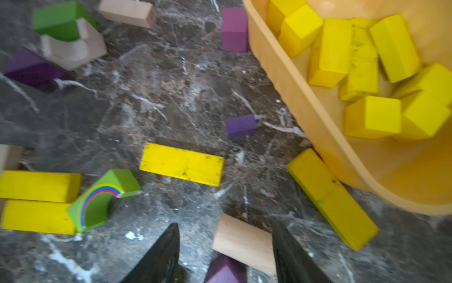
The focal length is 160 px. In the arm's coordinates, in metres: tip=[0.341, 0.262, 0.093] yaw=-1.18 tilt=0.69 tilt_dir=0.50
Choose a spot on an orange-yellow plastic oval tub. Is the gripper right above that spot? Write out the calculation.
Orange-yellow plastic oval tub: pixel (405, 172)
Spot straight below the gripper: (232, 207)
Gap right in the image ~ 0.168 m
Gap up in the image ~ 0.035 m
Image right, in the arm's axes = (cos(yaw), sin(yaw)) = (cos(-1.18), sin(-1.18)) = (0.381, -0.925)
Image up, in the arm's axes = (-sin(yaw), cos(yaw)) = (0.925, 0.381)
Move = gap right * image right + gap up * image up = 0.168 * (0.381, -0.925) + 0.035 * (0.925, 0.381) = (0.096, -0.142) m
Goal = tip + move = (0.341, 0.262) + (0.096, -0.142) = (0.437, 0.120) m
Length of the move = sqrt(0.096**2 + (-0.142)**2) = 0.171 m
Lined up (within 0.02 m)? 0.171 >= 0.02, so no
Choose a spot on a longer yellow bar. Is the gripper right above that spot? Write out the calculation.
Longer yellow bar: pixel (41, 222)
Spot straight below the gripper: (232, 207)
Gap right in the image ~ -0.208 m
Gap up in the image ~ -0.017 m
Image right, in the arm's axes = (cos(yaw), sin(yaw)) = (cos(-1.18), sin(-1.18)) = (0.381, -0.925)
Image up, in the arm's axes = (-sin(yaw), cos(yaw)) = (0.925, 0.381)
Move = gap right * image right + gap up * image up = -0.208 * (0.381, -0.925) + (-0.017) * (0.925, 0.381) = (-0.095, 0.186) m
Goal = tip + move = (0.341, 0.262) + (-0.095, 0.186) = (0.246, 0.448) m
Length of the move = sqrt((-0.095)**2 + 0.186**2) = 0.209 m
Lined up (within 0.02 m)? 0.209 >= 0.02, so no
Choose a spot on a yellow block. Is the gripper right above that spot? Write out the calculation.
Yellow block: pixel (355, 227)
Spot straight below the gripper: (232, 207)
Gap right in the image ~ 0.117 m
Gap up in the image ~ -0.013 m
Image right, in the arm's axes = (cos(yaw), sin(yaw)) = (cos(-1.18), sin(-1.18)) = (0.381, -0.925)
Image up, in the arm's axes = (-sin(yaw), cos(yaw)) = (0.925, 0.381)
Move = gap right * image right + gap up * image up = 0.117 * (0.381, -0.925) + (-0.013) * (0.925, 0.381) = (0.033, -0.113) m
Goal = tip + move = (0.341, 0.262) + (0.033, -0.113) = (0.374, 0.149) m
Length of the move = sqrt(0.033**2 + (-0.113)**2) = 0.118 m
Lined up (within 0.02 m)? 0.118 >= 0.02, so no
